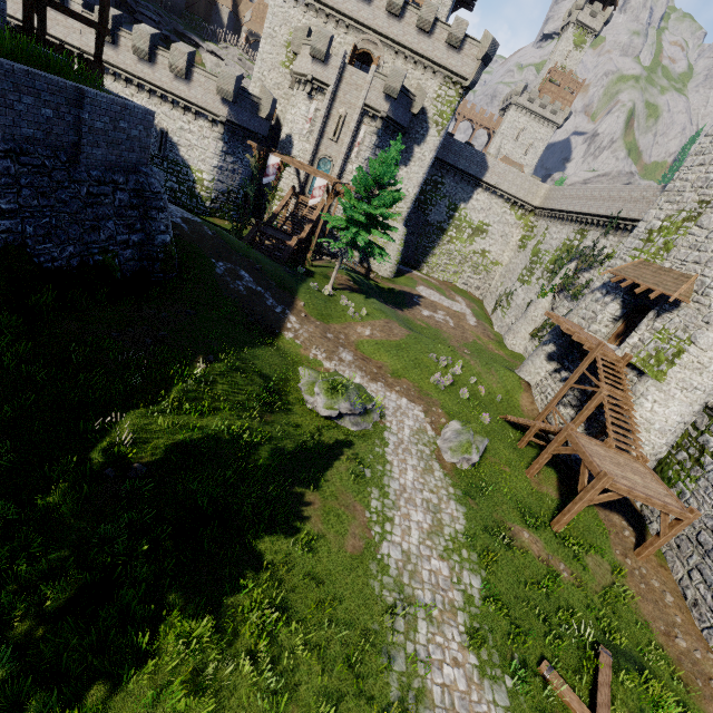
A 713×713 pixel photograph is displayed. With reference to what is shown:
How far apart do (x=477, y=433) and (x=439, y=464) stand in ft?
9.81

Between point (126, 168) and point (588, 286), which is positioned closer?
point (126, 168)

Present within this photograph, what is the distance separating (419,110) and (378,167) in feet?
50.3

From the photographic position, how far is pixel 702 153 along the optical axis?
20.1 meters

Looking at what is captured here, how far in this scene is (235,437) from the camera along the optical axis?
36.0 feet

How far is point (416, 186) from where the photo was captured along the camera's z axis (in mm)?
38062

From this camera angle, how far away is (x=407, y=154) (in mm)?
36875

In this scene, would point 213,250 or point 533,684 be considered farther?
point 213,250

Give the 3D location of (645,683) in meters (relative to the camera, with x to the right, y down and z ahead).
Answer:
(8.13, 9.20, 10.03)

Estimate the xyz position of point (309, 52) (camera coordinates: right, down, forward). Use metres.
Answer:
(-4.18, -26.82, 31.50)

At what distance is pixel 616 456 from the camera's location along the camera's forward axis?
15562 millimetres

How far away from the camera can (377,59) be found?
33.5 m

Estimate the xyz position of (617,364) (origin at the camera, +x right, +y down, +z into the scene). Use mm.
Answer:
(13809, 442, 18844)

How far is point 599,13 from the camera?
64.7 metres

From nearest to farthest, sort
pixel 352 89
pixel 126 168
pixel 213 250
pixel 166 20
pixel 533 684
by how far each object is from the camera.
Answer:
pixel 533 684
pixel 126 168
pixel 213 250
pixel 352 89
pixel 166 20

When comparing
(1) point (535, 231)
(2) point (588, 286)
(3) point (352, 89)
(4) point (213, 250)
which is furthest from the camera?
(1) point (535, 231)

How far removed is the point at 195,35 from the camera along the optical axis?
2285 inches

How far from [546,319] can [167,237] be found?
103 feet

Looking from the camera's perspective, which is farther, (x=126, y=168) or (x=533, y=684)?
(x=126, y=168)

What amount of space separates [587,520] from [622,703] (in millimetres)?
7483

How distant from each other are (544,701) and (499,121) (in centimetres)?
8923

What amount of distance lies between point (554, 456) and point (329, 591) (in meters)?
15.6

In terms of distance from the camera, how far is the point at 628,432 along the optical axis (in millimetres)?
16672
